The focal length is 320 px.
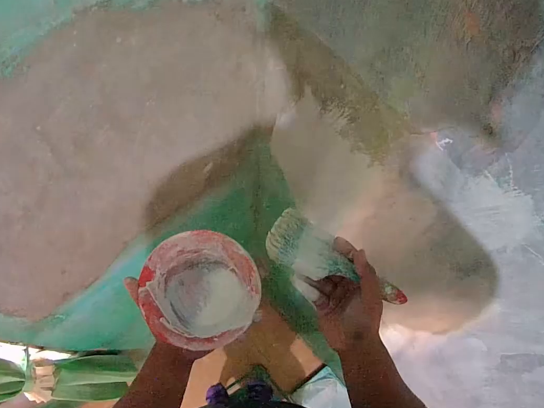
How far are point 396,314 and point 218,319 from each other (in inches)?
19.33

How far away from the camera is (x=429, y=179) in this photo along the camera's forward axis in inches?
15.52

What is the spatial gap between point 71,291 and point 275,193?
560 mm

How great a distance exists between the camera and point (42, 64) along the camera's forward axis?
0.256 m

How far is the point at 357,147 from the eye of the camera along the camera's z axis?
47.4 cm

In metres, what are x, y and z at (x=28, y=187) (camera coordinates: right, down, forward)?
(-0.318, -0.022, 0.337)

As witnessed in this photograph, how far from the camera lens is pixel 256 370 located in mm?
1626

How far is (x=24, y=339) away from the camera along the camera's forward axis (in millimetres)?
582

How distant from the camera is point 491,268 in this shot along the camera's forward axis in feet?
1.200

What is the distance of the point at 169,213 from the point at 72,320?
1.309 feet

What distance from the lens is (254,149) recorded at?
2.371ft

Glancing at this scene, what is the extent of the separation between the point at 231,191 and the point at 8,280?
571 mm

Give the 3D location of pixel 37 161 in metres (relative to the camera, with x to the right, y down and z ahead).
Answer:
(-0.293, -0.056, 0.326)

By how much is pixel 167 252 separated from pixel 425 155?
0.352 meters

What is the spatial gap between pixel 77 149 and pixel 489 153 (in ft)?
1.671

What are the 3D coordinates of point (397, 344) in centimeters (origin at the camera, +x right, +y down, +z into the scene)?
(34.2, 36.1, 74.4)

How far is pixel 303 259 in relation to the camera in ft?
1.148

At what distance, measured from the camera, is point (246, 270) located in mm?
396
